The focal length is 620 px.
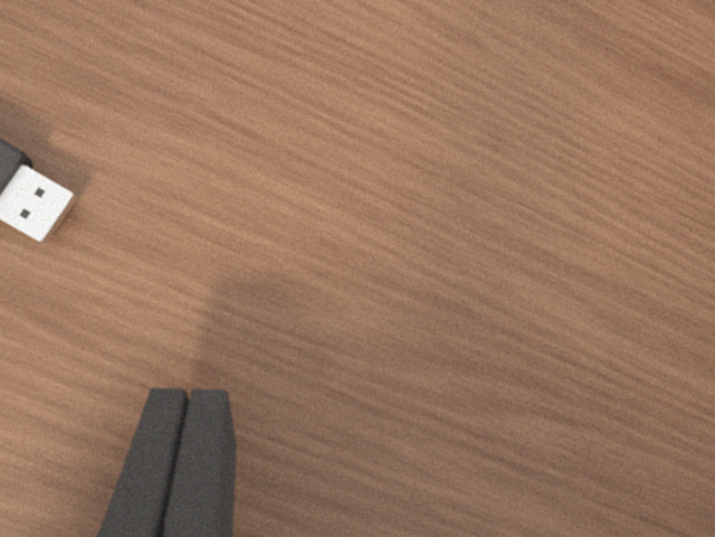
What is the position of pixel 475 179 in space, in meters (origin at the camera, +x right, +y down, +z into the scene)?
(0.029, -0.022, 0.158)

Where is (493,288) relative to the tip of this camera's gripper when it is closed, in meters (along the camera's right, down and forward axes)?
(0.064, -0.024, 0.036)

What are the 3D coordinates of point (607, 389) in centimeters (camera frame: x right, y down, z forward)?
(6.2, 3.0, 15.9)

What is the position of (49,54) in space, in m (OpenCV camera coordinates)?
(-0.069, -0.048, 0.137)

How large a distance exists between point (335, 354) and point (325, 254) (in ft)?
0.076

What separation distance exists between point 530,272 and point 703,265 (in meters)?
0.050

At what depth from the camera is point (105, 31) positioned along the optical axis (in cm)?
14.0

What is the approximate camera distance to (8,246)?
0.130 metres

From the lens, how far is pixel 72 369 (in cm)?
13.0

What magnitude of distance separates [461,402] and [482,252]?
0.120 feet

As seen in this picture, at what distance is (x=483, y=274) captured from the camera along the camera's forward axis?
15.5cm

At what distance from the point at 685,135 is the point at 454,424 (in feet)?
0.332

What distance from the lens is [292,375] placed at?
0.461ft

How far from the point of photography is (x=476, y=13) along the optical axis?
0.537 feet

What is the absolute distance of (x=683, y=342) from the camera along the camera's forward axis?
166mm

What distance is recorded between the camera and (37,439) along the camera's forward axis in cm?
12.6

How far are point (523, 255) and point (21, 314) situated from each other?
11.7 cm

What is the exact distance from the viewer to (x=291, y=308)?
142 millimetres

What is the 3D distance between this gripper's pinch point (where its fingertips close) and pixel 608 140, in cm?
12.5
